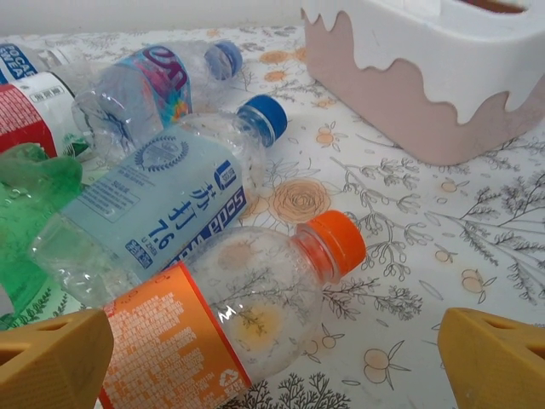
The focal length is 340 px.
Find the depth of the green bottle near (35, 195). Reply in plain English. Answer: Roughly 171 mm.
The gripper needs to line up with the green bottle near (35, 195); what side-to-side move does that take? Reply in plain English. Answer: Should be 123 mm to the left.
